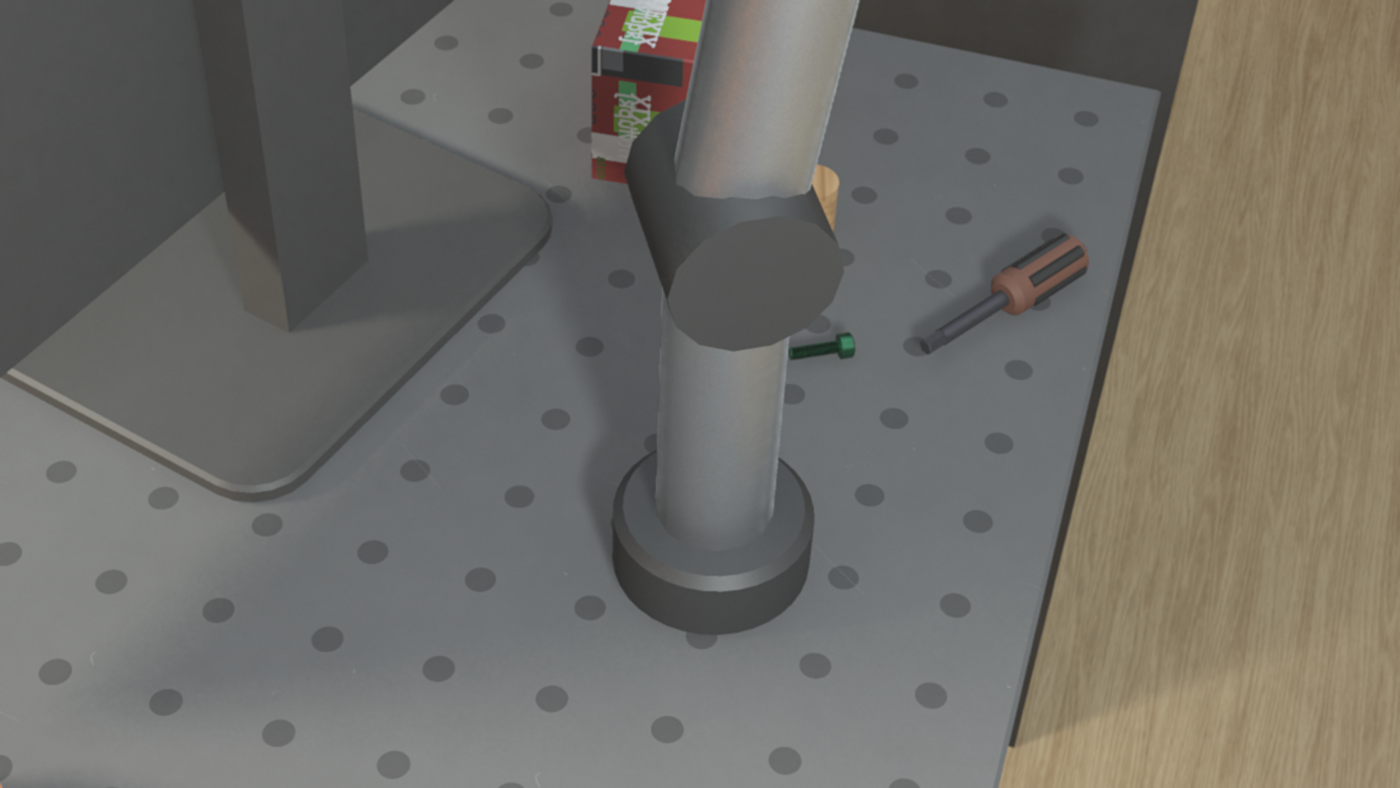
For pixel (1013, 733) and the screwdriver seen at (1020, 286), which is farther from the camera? pixel (1013, 733)
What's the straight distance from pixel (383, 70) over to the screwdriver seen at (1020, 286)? 34.1 cm
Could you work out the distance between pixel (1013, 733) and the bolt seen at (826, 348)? 105.0 cm
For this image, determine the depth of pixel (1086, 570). 207.1 cm
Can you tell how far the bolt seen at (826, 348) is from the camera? 93.8 cm
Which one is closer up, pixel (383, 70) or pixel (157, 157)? pixel (157, 157)
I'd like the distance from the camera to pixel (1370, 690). 198.5 cm
